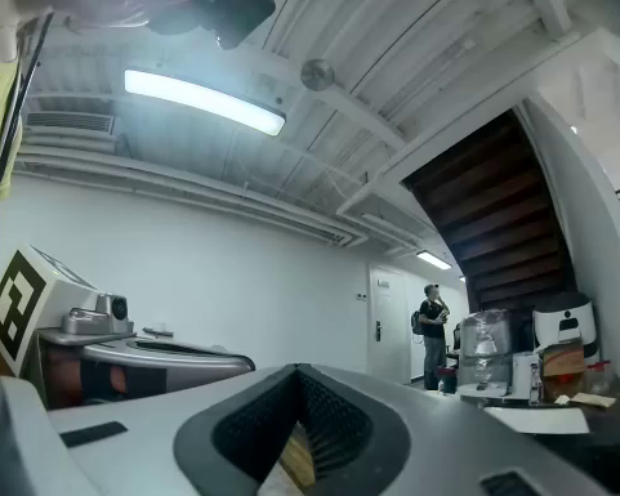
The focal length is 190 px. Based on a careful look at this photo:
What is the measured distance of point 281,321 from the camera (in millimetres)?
2245

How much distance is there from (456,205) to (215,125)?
8.738 ft

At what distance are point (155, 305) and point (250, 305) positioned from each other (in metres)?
1.053

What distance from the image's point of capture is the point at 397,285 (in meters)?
3.616

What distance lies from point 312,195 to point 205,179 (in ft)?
4.392

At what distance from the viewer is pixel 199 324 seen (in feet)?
5.825

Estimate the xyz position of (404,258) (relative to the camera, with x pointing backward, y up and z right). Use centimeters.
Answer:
(-403.7, -19.2, 205.0)

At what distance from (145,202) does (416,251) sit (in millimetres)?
4226

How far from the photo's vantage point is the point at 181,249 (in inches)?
76.86

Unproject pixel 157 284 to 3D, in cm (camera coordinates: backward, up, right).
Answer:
(-169.8, -34.5, -161.0)

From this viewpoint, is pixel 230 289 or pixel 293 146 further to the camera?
pixel 230 289

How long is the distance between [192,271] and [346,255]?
226.3 centimetres

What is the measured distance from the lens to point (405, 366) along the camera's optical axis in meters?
3.042

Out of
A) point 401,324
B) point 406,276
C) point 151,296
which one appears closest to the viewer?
point 151,296

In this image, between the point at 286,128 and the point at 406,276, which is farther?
the point at 406,276

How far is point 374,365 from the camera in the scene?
2.714m

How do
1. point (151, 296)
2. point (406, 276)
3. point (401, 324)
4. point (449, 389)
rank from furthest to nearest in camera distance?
point (406, 276)
point (401, 324)
point (449, 389)
point (151, 296)

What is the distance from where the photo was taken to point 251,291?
2.198 m

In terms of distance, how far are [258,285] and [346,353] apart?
1.600 meters

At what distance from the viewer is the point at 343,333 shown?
263.4 cm

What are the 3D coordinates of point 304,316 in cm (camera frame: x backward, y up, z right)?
(-242.5, -88.8, -6.2)

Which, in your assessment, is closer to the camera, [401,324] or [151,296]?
[151,296]

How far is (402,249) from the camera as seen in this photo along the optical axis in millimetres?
3347
